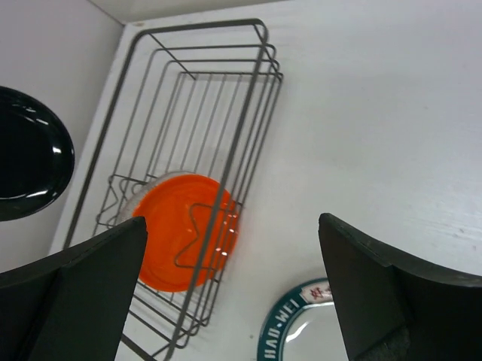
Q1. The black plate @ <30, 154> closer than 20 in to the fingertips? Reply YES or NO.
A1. YES.

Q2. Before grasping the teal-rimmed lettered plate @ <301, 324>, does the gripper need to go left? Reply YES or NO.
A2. NO.

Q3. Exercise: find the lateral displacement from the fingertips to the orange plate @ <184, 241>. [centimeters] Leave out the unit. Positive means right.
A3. -6.6

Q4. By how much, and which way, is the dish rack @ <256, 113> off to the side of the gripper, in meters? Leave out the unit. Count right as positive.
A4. +0.028

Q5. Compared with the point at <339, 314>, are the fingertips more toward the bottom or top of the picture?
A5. Top.

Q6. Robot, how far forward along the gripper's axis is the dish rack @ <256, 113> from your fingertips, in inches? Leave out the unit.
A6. 11.3

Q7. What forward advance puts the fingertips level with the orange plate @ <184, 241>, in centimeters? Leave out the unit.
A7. 10.1

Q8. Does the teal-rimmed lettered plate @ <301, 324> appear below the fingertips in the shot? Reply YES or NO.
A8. YES.

